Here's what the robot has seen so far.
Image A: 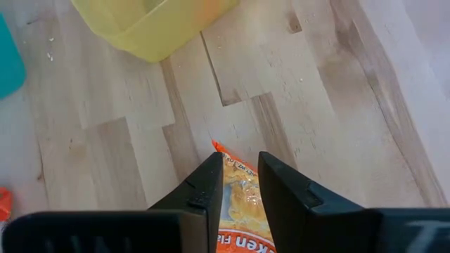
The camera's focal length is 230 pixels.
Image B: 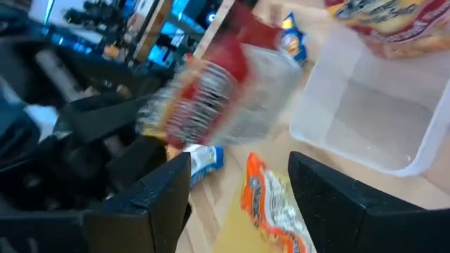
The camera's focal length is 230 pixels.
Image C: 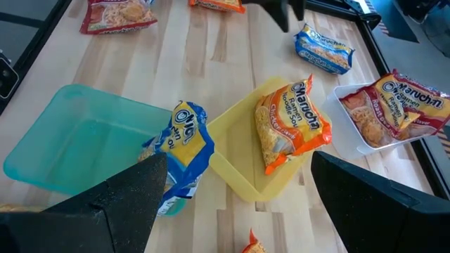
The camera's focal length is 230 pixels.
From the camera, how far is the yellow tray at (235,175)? 32 cm
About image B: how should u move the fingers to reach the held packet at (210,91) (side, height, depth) Left 2 cm, up 3 cm and forward 2 cm
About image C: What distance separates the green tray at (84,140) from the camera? 32 cm
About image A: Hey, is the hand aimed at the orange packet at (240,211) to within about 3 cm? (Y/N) N
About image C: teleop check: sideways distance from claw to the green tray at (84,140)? Left 21 cm
